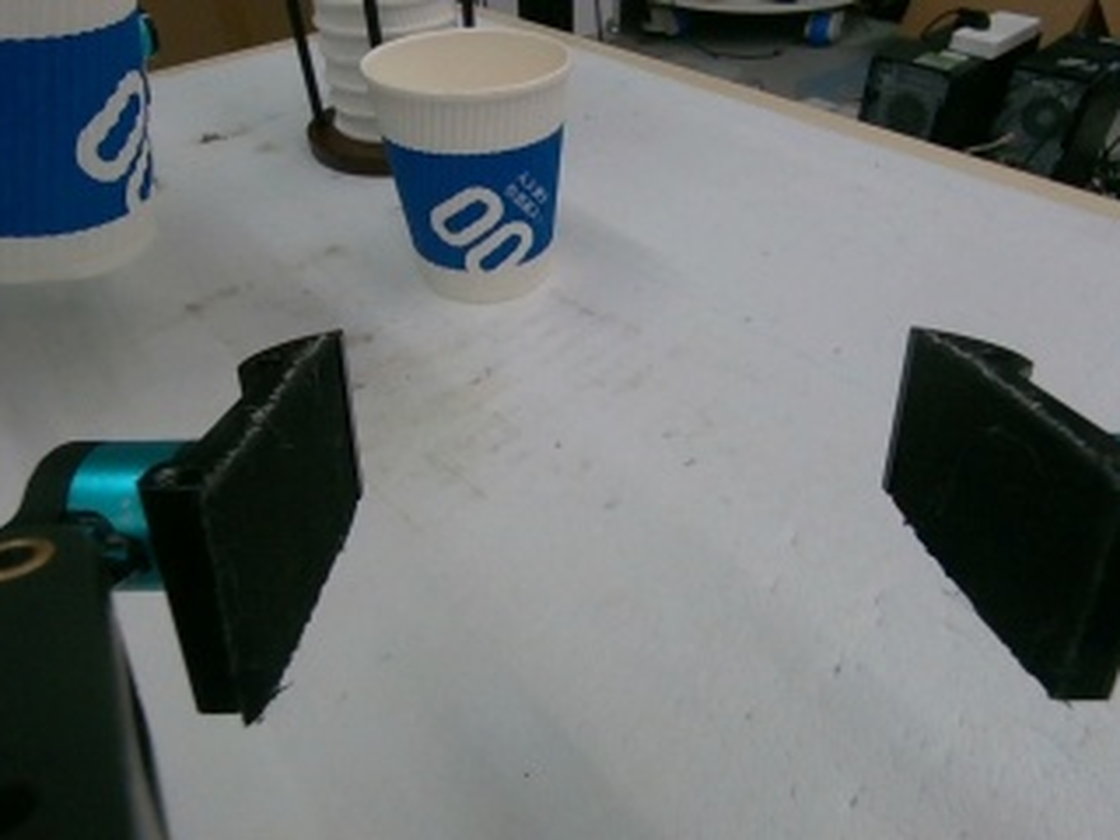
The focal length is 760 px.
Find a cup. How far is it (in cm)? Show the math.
Location: (488, 159)
Opposite edges: (393, 166), (558, 166)
Apparent size = 558 - 393 = 165 px
Actual size: about 6.3 cm
Distance = focal length * actual size / apparent size = 760 * 6.3 / 165 = 29.0 cm
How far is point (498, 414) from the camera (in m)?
0.272
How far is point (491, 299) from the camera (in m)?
0.324
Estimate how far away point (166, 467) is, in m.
0.073
